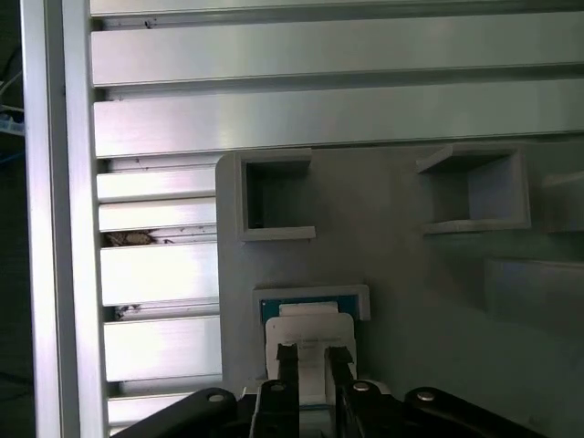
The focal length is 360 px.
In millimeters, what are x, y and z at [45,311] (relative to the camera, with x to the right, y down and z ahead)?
(-131, 47, 189)

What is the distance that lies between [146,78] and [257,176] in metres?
0.086

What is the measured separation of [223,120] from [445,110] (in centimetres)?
12.4

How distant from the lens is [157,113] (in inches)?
7.71

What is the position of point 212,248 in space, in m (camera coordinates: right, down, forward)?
(-0.043, 0.014, 0.193)

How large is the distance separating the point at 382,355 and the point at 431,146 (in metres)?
0.115

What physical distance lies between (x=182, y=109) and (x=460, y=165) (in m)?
0.147

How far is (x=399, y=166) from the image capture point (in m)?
0.193

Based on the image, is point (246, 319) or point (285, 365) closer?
point (285, 365)

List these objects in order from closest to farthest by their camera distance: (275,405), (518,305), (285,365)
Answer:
1. (275,405)
2. (285,365)
3. (518,305)

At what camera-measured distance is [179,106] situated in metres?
0.196

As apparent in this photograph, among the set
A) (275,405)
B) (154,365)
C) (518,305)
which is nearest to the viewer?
(275,405)

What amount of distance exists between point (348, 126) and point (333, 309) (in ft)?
0.325

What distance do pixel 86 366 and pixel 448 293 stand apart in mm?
196

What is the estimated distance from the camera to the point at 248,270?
188 mm

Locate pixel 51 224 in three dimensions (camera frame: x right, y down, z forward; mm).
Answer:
(-129, 0, 191)

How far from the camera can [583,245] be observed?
196 mm

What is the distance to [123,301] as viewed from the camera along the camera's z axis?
0.628 ft

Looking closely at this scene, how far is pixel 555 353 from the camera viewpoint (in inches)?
7.59

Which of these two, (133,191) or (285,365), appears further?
(133,191)

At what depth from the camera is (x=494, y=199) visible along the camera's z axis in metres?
0.170

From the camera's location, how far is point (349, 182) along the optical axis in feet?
0.630

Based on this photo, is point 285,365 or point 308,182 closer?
point 285,365
